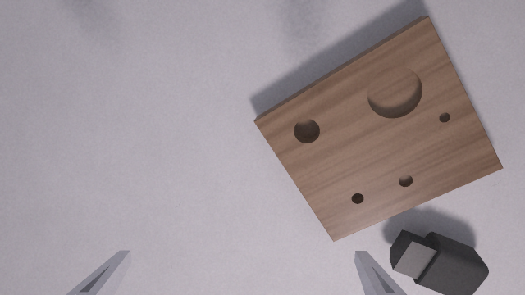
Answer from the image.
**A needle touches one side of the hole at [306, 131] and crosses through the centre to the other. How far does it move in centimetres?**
1.3 centimetres.

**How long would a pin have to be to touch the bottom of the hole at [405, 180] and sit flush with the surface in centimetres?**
0.3 centimetres.

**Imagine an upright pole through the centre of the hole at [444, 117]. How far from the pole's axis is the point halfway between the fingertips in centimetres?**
9.5 centimetres.

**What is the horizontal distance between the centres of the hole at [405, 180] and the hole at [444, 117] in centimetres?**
3.6 centimetres.

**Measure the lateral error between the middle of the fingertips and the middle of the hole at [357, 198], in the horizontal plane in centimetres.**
5.0 centimetres.

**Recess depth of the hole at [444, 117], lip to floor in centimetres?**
0.3 centimetres.

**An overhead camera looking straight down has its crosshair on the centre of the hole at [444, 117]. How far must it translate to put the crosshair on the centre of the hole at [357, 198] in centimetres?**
5.8 centimetres.

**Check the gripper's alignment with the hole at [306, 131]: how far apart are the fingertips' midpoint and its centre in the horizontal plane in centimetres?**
3.8 centimetres.

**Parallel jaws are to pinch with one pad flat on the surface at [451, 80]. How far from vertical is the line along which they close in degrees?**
0 degrees.

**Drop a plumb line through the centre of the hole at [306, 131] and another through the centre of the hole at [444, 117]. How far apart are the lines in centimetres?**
6.5 centimetres.

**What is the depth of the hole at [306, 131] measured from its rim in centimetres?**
0.9 centimetres.

